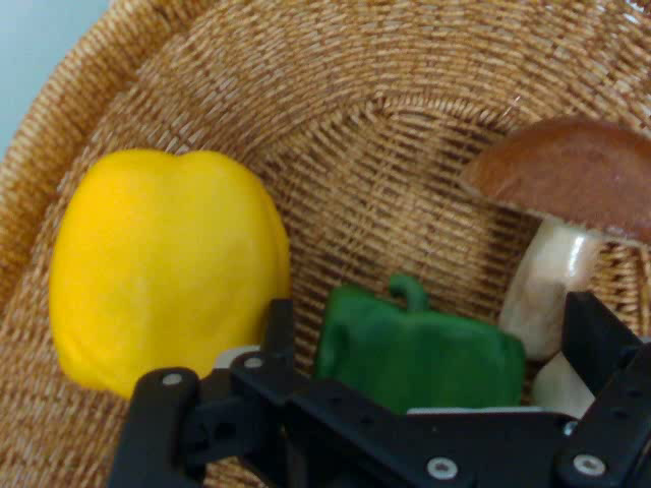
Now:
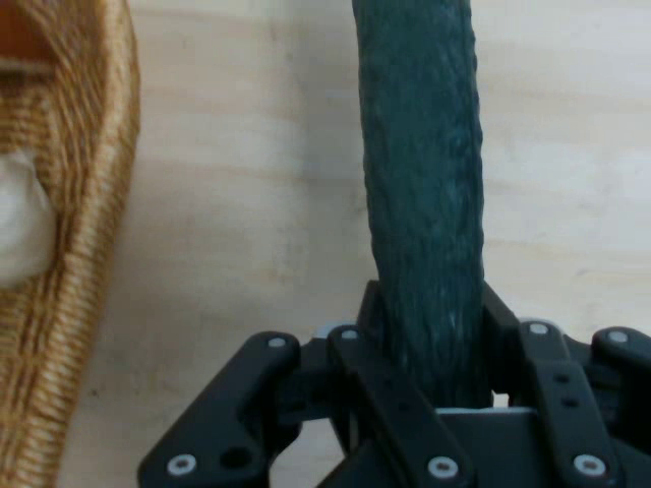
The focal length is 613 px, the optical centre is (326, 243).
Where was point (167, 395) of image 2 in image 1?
out of view
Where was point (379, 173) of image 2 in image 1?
out of view
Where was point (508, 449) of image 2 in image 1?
on the gripper
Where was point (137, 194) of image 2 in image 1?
out of view
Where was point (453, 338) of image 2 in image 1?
out of view
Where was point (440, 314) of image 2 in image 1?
out of view
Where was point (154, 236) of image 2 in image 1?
out of view
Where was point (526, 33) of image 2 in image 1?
out of view
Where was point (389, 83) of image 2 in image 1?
out of view
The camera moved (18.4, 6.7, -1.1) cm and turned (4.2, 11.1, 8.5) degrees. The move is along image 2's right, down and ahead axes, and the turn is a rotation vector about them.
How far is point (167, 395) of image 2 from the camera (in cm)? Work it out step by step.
Match in image 1: out of view, so can't triangulate
Depth ≈ 24.6 cm
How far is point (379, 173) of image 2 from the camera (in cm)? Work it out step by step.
Match in image 1: out of view, so can't triangulate
Depth ≈ 16.9 cm
